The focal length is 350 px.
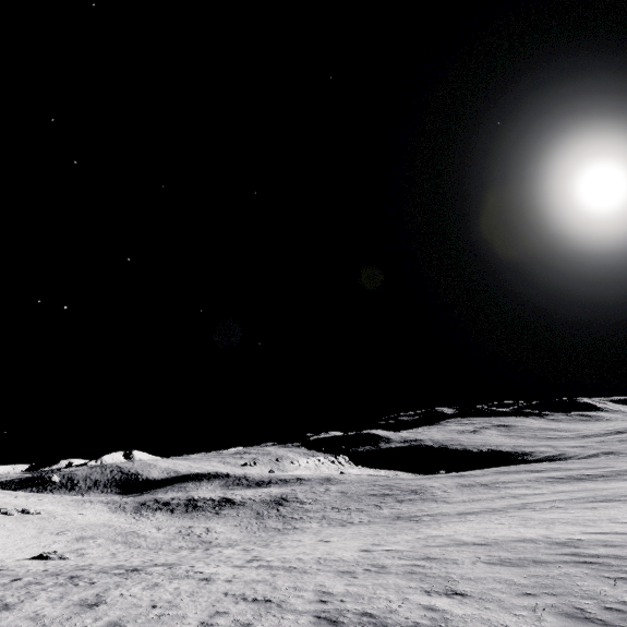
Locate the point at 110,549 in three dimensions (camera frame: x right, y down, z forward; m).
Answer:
(-15.53, 18.17, 26.98)

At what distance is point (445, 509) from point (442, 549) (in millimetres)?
22972

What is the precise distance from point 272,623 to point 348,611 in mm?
1452

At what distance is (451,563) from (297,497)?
4885cm

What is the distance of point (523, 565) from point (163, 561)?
56.2ft

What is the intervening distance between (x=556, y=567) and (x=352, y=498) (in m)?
45.4

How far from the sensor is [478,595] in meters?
7.22

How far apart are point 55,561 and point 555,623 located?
88.2ft

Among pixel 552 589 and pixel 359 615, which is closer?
pixel 359 615

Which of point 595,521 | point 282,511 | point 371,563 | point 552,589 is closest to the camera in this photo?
point 552,589

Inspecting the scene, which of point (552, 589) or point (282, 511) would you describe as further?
point (282, 511)

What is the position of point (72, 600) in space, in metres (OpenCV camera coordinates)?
(-6.05, 7.24, 8.87)

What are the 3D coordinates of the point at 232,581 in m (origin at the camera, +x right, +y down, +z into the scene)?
(-2.27, 7.58, 9.97)

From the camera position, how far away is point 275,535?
1216 inches

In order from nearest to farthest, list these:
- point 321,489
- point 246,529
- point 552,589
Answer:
1. point 552,589
2. point 246,529
3. point 321,489

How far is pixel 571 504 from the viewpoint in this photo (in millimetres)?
22368

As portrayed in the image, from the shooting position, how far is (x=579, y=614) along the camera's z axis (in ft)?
19.8

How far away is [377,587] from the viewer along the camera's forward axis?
8.21 metres

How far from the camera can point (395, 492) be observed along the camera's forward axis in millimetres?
51550

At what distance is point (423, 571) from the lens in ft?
30.7

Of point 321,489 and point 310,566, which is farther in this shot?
point 321,489

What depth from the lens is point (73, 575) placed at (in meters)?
13.1

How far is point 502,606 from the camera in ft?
21.6
